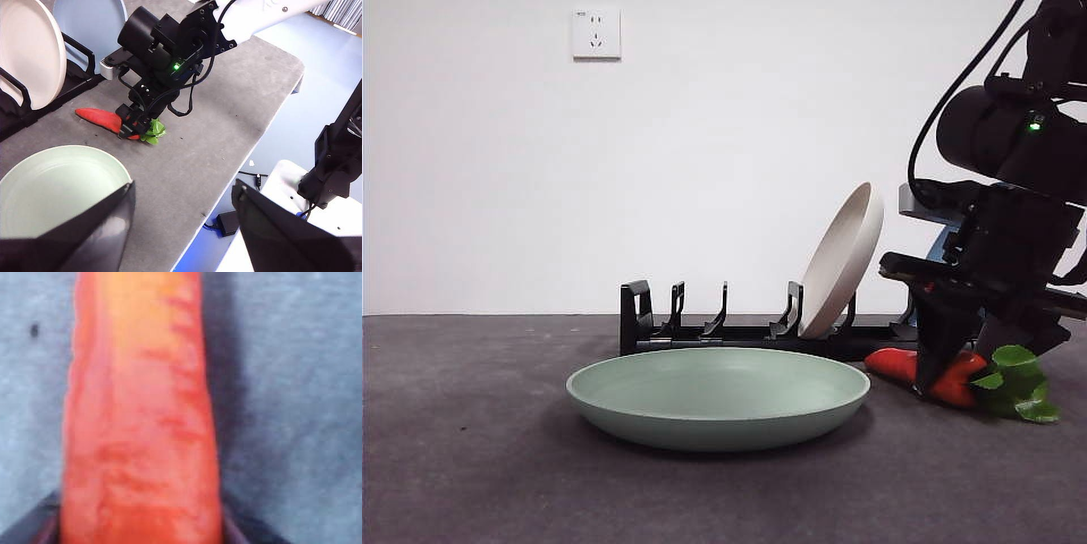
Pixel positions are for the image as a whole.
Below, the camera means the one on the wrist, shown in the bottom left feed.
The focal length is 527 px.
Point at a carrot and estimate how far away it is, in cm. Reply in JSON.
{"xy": [139, 425], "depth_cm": 10.2}
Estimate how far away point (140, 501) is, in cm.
9.9
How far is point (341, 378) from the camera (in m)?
0.133
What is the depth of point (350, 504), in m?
0.132
